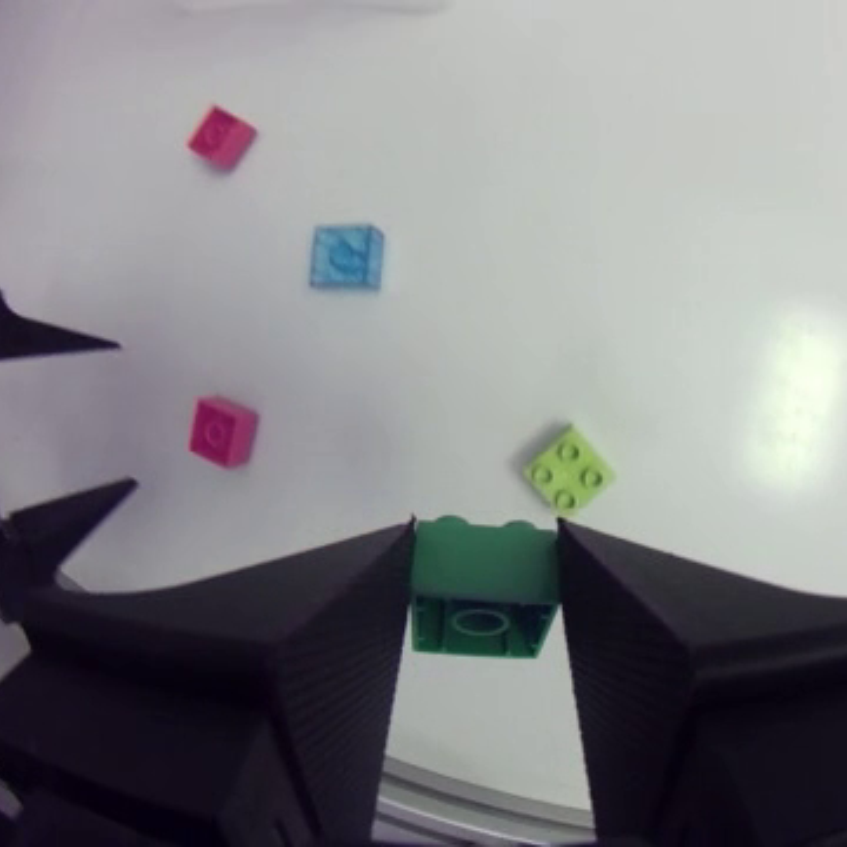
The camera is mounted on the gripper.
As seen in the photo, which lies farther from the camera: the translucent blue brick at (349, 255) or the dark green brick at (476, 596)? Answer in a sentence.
When the translucent blue brick at (349, 255) and the dark green brick at (476, 596) are compared by camera distance, the farther is the translucent blue brick.
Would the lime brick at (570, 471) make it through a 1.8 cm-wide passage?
No.
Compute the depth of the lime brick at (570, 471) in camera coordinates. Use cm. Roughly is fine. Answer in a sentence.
The camera sees the lime brick at (570, 471) at a depth of 24 cm.
